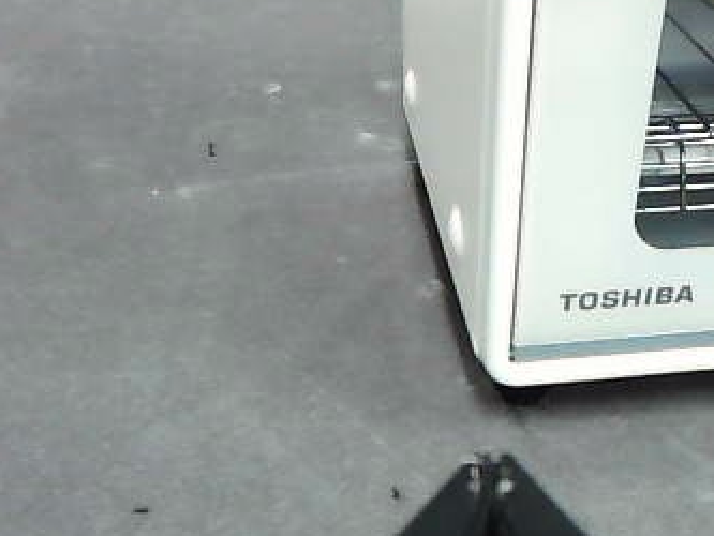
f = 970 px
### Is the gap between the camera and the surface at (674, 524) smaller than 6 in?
No.

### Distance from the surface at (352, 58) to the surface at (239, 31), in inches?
3.1 in.

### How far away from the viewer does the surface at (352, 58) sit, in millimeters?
574 mm.

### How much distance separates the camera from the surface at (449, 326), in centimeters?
34.8 cm.

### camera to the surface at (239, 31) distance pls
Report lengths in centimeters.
61.0 cm.

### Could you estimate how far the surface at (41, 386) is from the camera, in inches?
12.9 in.

